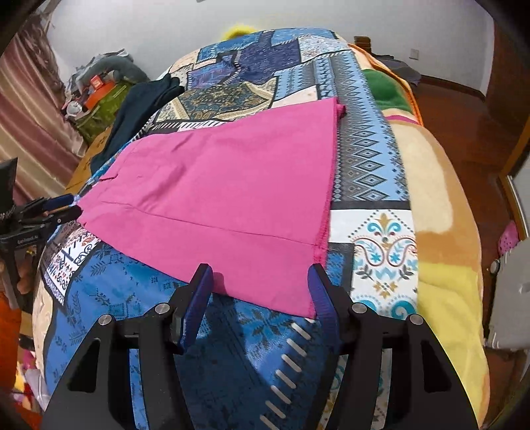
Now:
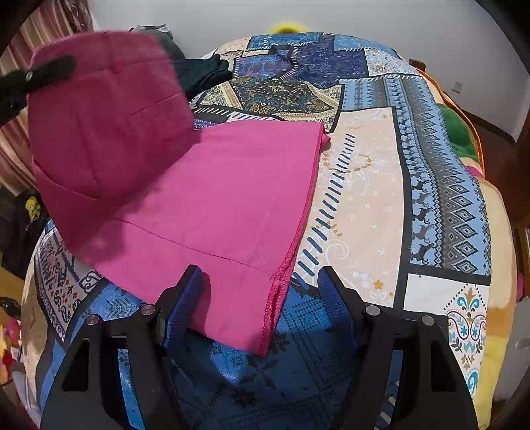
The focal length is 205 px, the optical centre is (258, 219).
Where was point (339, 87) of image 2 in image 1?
[273, 79]
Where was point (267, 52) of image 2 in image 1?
[214, 61]
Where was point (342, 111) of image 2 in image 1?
[275, 101]
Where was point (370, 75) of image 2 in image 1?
[302, 61]
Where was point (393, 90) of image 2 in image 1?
[321, 69]
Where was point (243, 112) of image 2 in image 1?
[190, 121]
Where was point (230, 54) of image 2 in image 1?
[183, 69]
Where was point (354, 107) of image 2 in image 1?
[285, 94]
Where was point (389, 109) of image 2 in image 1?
[314, 87]
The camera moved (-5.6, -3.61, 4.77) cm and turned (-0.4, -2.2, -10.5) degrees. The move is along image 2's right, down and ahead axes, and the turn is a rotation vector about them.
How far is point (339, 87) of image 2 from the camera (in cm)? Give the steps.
In image 1: (273, 79)
Lens distortion: too large to triangulate
Estimated depth ≈ 32.1 cm
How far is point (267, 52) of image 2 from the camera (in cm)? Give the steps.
In image 1: (214, 61)
Lens distortion: too large to triangulate
Estimated depth ≈ 48.2 cm
